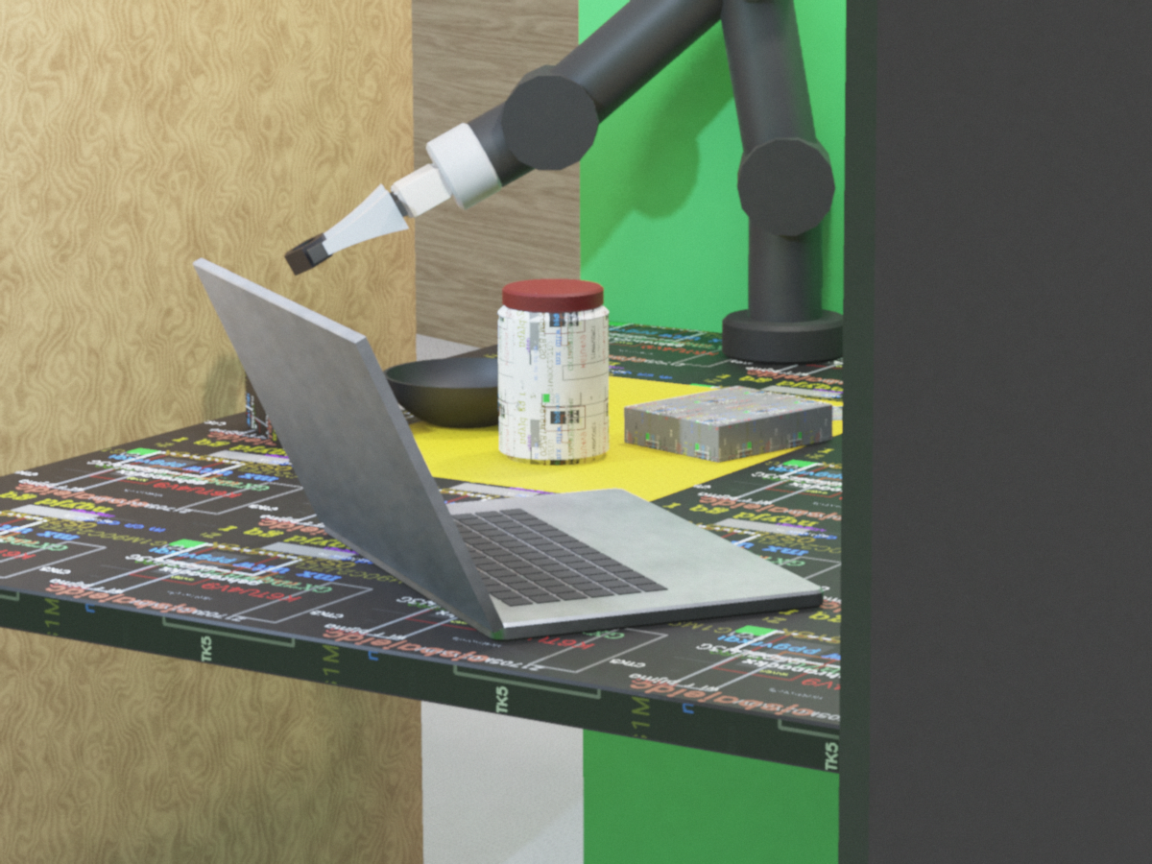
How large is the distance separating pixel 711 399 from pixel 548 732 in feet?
5.144

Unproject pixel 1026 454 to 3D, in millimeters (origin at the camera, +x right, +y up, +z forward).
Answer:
(275, -14, 2267)

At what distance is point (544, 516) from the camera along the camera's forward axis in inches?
104.11

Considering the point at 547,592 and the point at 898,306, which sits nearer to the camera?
the point at 898,306

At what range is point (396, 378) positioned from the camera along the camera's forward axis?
120.46 inches

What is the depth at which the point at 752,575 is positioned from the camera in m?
2.465

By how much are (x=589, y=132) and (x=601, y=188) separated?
199mm

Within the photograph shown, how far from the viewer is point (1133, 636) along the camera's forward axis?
2.430 m

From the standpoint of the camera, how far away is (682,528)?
2.603 meters

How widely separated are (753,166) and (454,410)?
0.432 metres

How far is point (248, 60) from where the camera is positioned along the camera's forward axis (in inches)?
133.51

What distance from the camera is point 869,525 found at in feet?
6.915

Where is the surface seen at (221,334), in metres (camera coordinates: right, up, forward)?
(-0.325, 0.089, 3.400)

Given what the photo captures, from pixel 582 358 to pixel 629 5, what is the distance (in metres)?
0.545

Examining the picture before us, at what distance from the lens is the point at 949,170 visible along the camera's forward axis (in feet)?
7.027

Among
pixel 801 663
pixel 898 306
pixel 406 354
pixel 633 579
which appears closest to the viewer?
pixel 898 306

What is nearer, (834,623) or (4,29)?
(834,623)

